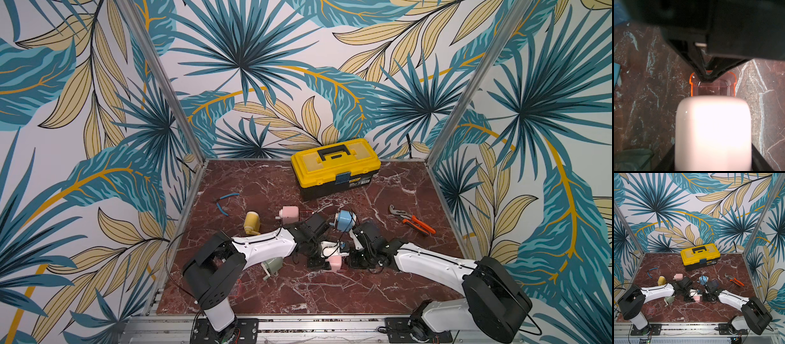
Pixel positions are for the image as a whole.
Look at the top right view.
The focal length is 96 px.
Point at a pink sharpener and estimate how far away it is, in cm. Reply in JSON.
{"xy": [713, 130], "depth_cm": 6.1}
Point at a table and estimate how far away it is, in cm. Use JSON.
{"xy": [783, 103], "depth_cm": 14.2}
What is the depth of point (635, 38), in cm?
15.5
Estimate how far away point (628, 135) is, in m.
0.138
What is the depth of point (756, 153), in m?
0.077
